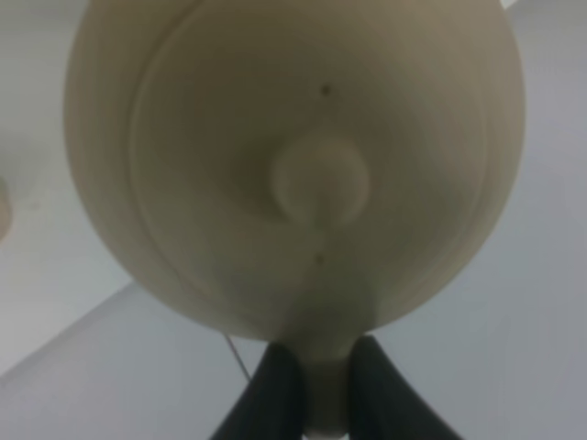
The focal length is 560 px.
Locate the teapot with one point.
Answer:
[293, 156]

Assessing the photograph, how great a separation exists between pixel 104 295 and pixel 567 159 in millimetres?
381

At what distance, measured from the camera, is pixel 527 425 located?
41.1 centimetres

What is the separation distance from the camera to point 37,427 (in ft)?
1.60

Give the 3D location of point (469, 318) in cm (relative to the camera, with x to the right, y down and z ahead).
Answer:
(13.4, 7.6, 43.5)

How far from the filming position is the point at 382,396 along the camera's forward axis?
0.09 m

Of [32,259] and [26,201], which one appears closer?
[26,201]

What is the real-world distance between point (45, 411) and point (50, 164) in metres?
0.33

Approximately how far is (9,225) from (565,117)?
0.37 m

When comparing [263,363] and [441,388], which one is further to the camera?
[441,388]

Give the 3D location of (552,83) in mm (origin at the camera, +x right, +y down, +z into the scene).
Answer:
(188, -100, 412)

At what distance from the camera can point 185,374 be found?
0.46m

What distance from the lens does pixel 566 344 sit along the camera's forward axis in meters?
0.40

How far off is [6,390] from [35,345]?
0.171 feet

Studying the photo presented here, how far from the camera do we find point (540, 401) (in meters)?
0.41

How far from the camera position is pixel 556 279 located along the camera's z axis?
1.343ft

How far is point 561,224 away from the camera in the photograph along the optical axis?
41.2 cm
